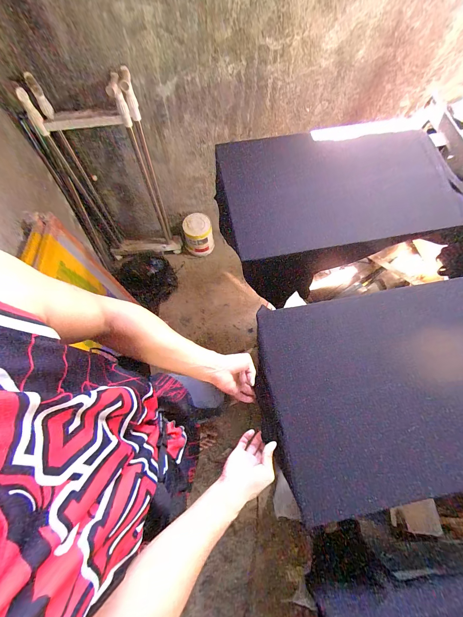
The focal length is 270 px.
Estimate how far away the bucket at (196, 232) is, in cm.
157.6
